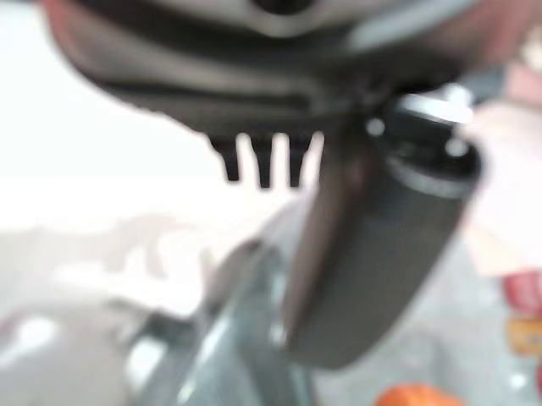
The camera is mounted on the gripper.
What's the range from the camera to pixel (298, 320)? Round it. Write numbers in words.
eight centimetres

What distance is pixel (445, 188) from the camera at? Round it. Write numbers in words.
five centimetres

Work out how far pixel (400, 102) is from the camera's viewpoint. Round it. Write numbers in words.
five centimetres

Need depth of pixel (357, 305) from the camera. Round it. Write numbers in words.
seven centimetres

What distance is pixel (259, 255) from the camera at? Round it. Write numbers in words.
twenty-four centimetres

